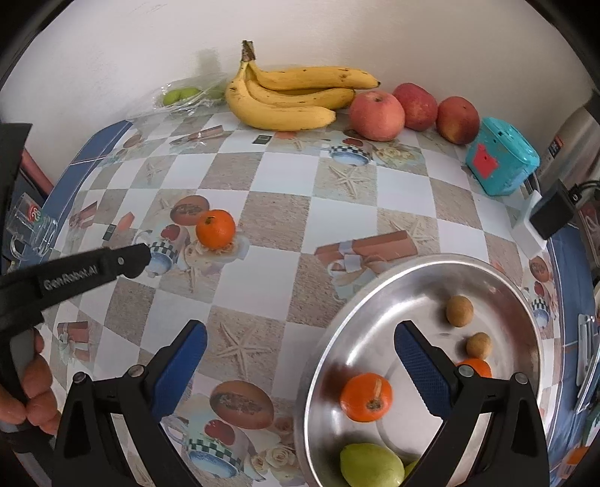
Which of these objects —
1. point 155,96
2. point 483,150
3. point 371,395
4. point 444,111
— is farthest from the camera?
point 155,96

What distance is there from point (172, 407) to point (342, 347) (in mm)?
116

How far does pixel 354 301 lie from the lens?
14.8 centimetres

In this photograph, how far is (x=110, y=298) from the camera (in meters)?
0.192

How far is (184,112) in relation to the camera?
10.49 inches

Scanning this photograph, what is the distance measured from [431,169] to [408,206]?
81mm

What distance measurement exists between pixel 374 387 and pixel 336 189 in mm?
185

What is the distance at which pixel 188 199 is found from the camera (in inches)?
9.36

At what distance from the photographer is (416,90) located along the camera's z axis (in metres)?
0.233

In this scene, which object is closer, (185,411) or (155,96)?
(185,411)

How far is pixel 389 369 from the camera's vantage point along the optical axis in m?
0.154

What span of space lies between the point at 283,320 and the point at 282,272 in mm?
41

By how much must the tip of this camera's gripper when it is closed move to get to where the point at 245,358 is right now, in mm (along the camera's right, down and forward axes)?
(-44, 43, 36)

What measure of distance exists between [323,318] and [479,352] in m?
0.139

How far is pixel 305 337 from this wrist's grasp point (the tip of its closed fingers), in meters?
0.049

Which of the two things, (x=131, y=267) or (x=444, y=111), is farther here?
(x=444, y=111)

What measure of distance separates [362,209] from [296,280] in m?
0.095

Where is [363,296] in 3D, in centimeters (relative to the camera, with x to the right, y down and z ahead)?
(4.3, 2.6, 14.9)

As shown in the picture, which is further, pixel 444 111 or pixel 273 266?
pixel 444 111

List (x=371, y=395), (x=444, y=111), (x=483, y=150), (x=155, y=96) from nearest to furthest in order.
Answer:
(x=371, y=395), (x=483, y=150), (x=444, y=111), (x=155, y=96)

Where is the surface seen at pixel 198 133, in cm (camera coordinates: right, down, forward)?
(-15.7, -19.4, 29.9)

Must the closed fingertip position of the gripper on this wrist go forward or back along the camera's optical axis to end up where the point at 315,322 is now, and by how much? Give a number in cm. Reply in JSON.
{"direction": "forward", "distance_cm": 4.6}

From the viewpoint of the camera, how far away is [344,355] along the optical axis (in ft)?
0.503

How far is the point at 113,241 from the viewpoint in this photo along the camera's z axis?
0.736ft

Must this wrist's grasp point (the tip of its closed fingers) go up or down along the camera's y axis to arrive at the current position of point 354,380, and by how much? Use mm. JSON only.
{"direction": "down", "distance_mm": 46}

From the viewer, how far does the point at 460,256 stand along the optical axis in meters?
0.154

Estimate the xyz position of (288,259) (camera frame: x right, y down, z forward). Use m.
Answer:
(-0.009, 0.001, 0.200)
